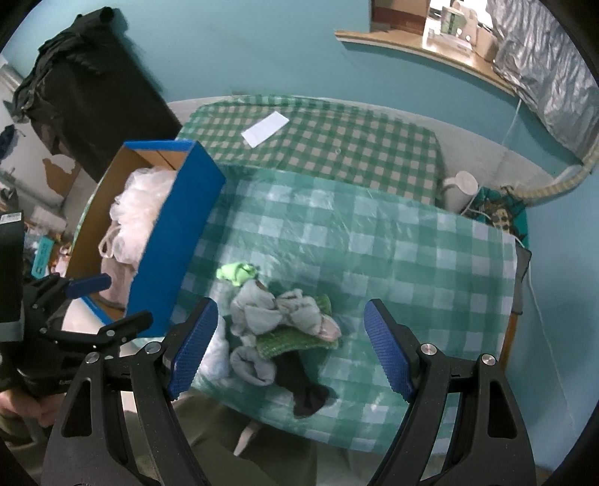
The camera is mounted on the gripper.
Farther one, the white paper slip or the blue cardboard box?
the white paper slip
How far is the black sock at (305,389) from where the picture was taken?
about 0.249 metres
Which object lies further away from the lens, the white jug or the bright green sock at (236,273)?
the white jug
The bright green sock at (236,273) length?
about 0.064 metres
What's the z-distance of the green checked cloth from the camera?
about 0.318 metres
I want to know how far the blue cardboard box at (176,228) is from the white paper slip at (265,129).
about 0.725 metres
